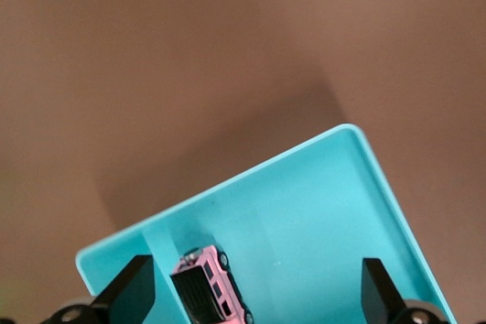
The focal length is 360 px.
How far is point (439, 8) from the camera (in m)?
0.369
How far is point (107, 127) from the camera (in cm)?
44.7
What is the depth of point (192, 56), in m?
0.420
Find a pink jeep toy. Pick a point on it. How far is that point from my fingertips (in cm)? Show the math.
Where the fingertips would meet: pixel (260, 264), depth: about 16.4 cm
Pink jeep toy: pixel (203, 280), depth: about 38.5 cm
Forward = object depth - fingertip depth = 38.5 - 16.4 = 22.1 cm
Right of the fingertips: about -7.7 cm
Down from the fingertips: about 9.8 cm
Distance = sqrt(forward^2 + right^2 + down^2) = sqrt(22.1^2 + (-7.7)^2 + 9.8^2) = 25.4 cm
